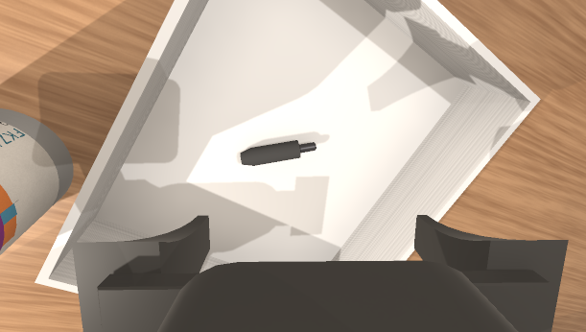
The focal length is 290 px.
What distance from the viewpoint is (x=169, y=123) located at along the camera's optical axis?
16.9cm

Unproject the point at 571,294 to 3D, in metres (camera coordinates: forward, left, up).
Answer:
(0.324, -0.308, -0.140)

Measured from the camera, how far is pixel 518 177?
0.778ft

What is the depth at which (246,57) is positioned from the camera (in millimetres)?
160

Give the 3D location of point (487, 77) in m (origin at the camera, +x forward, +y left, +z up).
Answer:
(0.151, -0.106, 0.049)

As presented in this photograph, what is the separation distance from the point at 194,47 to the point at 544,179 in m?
0.294

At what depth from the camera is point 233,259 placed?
0.220 metres

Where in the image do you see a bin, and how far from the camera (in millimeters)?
[304, 76], 170 millimeters

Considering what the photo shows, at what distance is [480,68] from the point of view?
0.146m

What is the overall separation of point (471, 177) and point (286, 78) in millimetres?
120

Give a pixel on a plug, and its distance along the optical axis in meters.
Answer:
(275, 153), 0.176 meters

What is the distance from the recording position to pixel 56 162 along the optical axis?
15.9 cm

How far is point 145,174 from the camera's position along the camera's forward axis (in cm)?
18.0

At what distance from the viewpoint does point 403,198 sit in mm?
197
